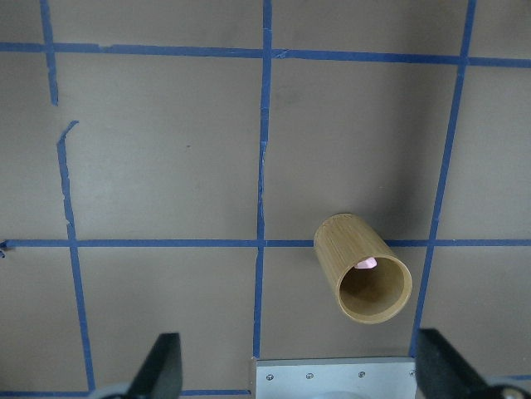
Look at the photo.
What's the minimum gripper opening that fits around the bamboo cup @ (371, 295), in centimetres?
7.7 centimetres
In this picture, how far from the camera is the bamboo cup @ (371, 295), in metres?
0.451 metres
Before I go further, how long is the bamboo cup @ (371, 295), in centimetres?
14.2 centimetres
